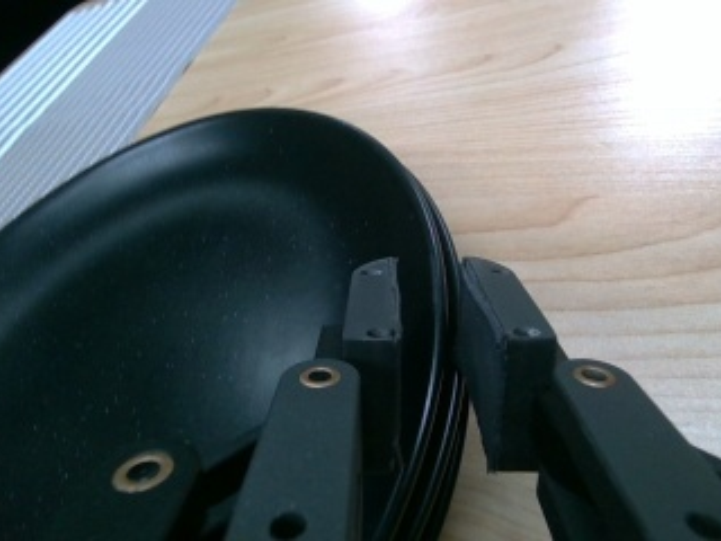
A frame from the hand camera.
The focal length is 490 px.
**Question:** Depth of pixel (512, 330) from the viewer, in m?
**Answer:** 0.071

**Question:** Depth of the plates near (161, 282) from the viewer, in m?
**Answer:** 0.198

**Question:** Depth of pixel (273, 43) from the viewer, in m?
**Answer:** 0.340

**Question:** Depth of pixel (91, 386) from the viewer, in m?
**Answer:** 0.186

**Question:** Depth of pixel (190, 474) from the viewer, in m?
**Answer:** 0.055

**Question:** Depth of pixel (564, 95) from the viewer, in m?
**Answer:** 0.202

